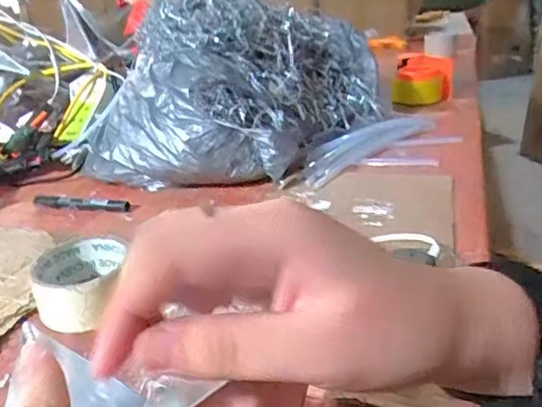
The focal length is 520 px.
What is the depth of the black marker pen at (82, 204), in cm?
64.9
